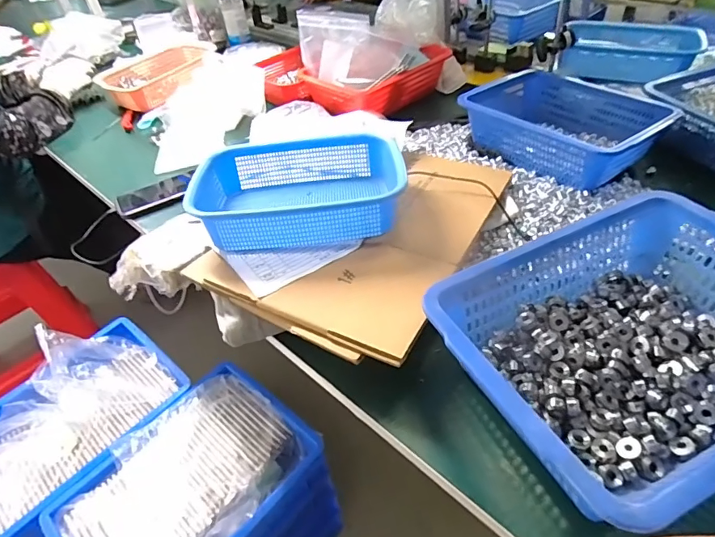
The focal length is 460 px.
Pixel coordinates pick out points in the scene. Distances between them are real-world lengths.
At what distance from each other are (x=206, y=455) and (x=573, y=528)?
644 millimetres

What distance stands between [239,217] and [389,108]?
0.59 meters

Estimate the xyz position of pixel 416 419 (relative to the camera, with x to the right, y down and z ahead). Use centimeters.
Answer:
(6.5, 16.4, 49.9)

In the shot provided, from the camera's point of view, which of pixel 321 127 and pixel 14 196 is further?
pixel 14 196

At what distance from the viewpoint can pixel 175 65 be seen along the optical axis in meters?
1.32

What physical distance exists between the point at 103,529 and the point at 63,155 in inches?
30.19

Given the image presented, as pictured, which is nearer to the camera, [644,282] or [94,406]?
[644,282]

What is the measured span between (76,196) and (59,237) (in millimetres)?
113

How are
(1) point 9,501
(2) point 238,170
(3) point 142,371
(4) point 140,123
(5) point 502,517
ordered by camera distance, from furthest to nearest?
(4) point 140,123
(3) point 142,371
(1) point 9,501
(2) point 238,170
(5) point 502,517

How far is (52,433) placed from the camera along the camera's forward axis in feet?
2.93

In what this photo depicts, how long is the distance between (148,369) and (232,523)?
1.237ft

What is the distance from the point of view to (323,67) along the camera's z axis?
1.00 metres

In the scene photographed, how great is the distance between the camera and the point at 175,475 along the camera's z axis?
81.8 centimetres

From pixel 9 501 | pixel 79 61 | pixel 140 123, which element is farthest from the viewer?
pixel 79 61

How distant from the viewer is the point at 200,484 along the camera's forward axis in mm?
810

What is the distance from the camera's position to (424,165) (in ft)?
2.47

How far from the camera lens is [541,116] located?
93.7 cm

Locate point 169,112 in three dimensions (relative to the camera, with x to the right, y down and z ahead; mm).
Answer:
(-438, -364, 1070)

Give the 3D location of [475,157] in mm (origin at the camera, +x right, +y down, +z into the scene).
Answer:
(216, -204, 843)

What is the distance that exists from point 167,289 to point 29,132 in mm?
642

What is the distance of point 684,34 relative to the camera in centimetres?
105.3

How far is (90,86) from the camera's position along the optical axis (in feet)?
3.90

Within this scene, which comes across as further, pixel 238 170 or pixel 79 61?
pixel 79 61
